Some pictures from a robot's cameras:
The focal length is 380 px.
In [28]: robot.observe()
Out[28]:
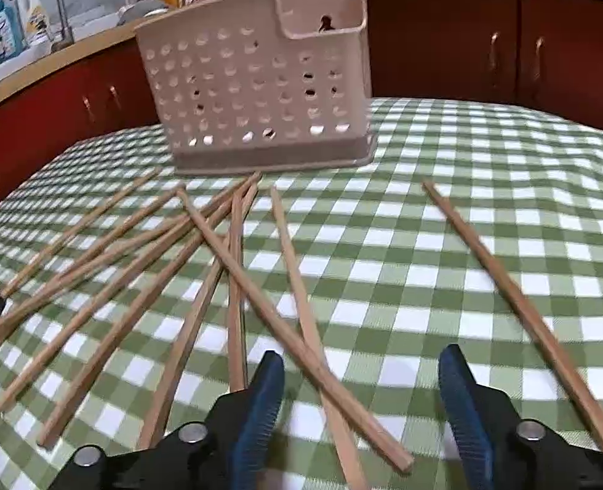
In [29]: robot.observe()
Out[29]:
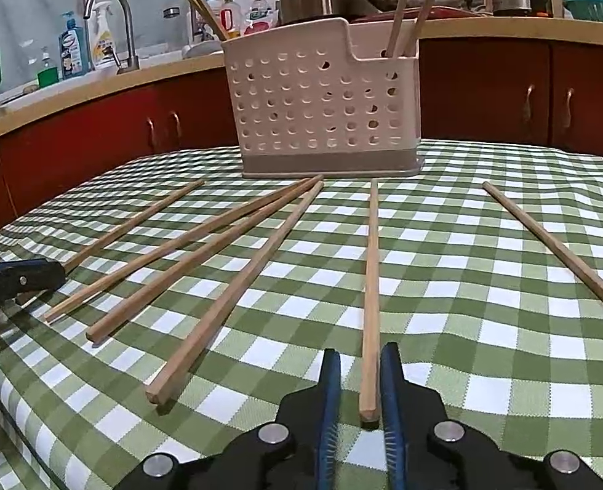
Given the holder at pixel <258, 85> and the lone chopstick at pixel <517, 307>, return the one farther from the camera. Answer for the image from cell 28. the holder
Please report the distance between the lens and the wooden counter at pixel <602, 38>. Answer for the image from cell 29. roughly 368 millimeters
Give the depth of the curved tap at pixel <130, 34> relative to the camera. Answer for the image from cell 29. roughly 1066 millimeters
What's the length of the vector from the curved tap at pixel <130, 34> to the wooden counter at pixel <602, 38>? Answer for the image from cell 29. roughly 1321 millimeters
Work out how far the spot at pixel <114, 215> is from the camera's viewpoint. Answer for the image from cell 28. roughly 306 millimeters
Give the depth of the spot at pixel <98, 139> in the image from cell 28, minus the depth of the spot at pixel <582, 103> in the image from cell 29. 112 millimeters
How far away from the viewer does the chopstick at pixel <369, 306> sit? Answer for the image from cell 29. roughly 156 millimeters
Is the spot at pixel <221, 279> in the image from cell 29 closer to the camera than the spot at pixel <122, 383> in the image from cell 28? no
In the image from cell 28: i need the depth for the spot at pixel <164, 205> roughly 299 millimeters
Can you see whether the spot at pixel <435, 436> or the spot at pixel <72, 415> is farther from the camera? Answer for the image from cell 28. the spot at pixel <72, 415>
